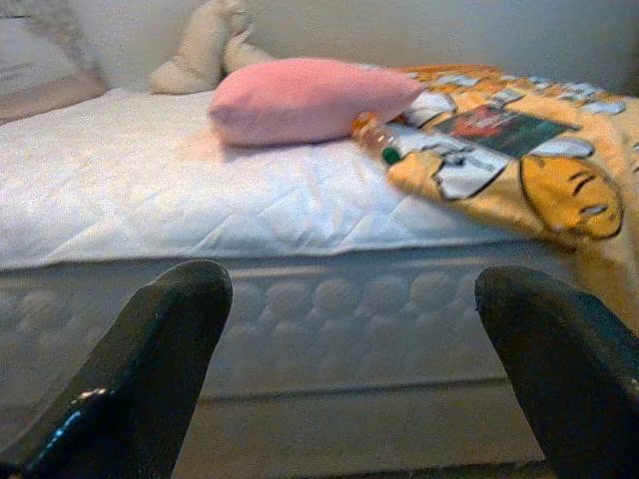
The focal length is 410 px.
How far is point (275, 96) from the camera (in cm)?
66.6
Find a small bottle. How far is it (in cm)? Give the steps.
Position in the image: (369, 132)
Edge pixels: (366, 150), (387, 129)
Size in pixels = sqrt((387 - 366)^2 + (150 - 129)^2) = 30 px
Actual size: about 4.7 cm
Depth = focal length * actual size / size in pixels = 410 * 4.7 / 30 = 64.2 cm
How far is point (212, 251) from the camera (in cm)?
52.1
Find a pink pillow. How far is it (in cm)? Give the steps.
Position in the image: (294, 100)
Edge pixels: (211, 106), (418, 93)
Size in pixels = sqrt((418 - 211)^2 + (106 - 93)^2) = 207 px
Actual size: about 35.3 cm
Depth = focal length * actual size / size in pixels = 410 * 35.3 / 207 = 69.9 cm
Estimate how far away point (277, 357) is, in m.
0.580
